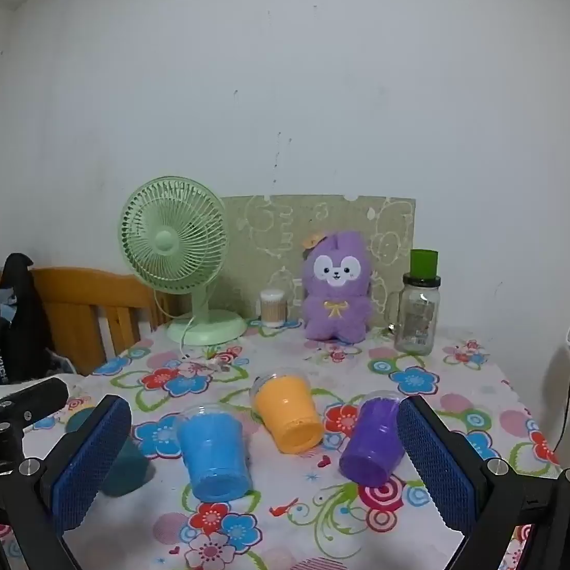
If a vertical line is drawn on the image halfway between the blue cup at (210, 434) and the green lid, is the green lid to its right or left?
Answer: right
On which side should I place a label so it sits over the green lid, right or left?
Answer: right
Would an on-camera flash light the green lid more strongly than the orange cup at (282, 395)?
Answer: no
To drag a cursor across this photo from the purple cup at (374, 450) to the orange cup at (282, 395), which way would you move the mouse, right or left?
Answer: left
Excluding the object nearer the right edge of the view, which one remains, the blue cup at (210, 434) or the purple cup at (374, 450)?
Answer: the blue cup
